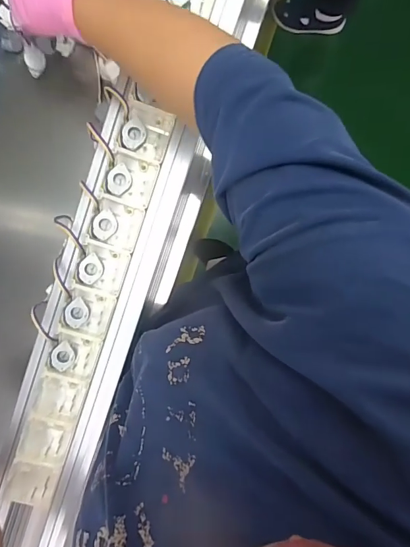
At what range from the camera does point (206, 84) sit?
0.922 feet

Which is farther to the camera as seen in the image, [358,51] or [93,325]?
[358,51]

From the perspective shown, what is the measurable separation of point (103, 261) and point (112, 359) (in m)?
0.11

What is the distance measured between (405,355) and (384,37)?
1.82 meters

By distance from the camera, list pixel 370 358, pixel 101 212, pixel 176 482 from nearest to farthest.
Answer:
pixel 370 358, pixel 176 482, pixel 101 212

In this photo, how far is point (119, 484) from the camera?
11.74 inches

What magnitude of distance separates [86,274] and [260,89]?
0.26m

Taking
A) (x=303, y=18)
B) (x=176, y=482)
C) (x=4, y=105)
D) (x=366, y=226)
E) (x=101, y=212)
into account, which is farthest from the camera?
(x=303, y=18)

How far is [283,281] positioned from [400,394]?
0.246 ft

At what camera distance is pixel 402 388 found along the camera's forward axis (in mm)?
158

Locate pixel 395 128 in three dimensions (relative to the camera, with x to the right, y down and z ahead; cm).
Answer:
(78.5, -60.0, 161.8)

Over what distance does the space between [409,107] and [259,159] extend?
161.3cm

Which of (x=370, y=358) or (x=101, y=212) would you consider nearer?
(x=370, y=358)

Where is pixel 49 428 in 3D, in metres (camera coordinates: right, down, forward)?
(-0.176, 0.176, 0.443)

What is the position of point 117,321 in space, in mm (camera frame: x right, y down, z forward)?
(-98, 53, 437)

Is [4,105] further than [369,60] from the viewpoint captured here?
No

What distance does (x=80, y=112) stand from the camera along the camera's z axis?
0.65 m

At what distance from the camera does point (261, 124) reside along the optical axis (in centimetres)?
25.3

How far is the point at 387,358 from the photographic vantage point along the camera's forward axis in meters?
0.16

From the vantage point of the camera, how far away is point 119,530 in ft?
0.87

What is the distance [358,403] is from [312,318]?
0.136ft

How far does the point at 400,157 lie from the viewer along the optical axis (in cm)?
162.5

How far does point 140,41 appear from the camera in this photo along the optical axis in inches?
13.24
